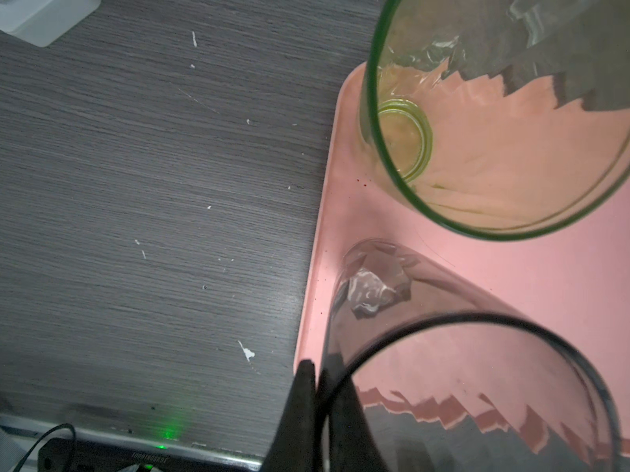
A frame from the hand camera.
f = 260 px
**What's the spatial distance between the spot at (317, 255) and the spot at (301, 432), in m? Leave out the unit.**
0.164

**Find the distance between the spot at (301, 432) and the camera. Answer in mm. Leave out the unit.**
64

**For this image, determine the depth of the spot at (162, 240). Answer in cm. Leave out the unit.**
22.8

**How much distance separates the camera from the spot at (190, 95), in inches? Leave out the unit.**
8.1

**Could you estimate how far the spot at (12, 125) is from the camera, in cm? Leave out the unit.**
21.3

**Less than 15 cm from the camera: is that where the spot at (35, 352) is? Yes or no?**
No.

